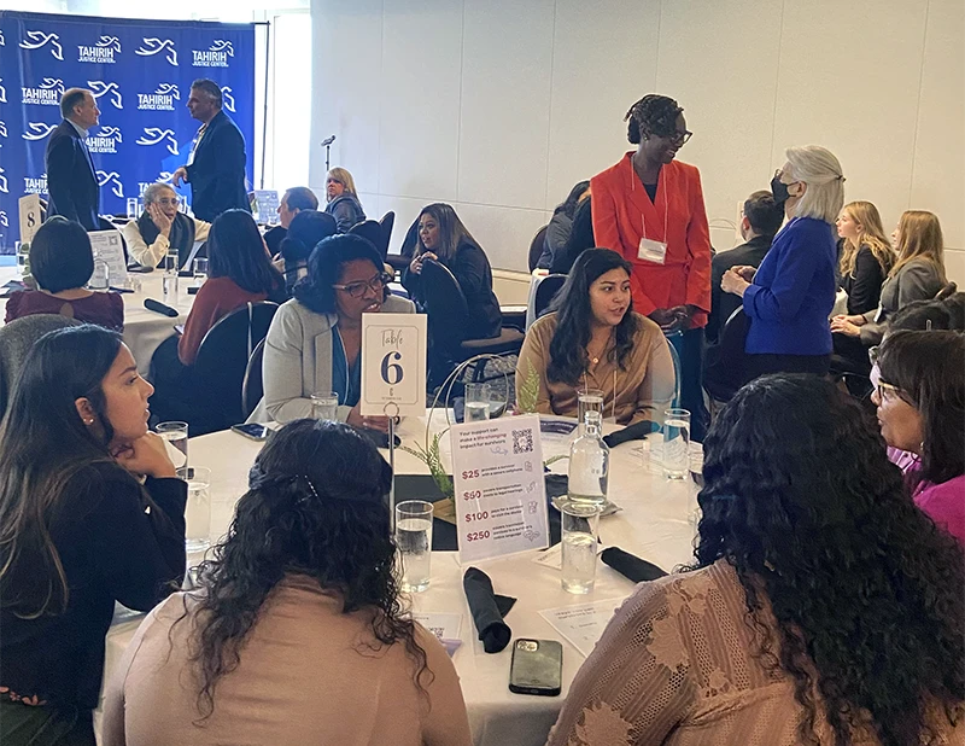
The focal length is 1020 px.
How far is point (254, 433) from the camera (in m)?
2.660
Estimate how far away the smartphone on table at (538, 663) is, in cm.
149.7
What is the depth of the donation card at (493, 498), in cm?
189.4
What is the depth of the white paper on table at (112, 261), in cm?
484.8
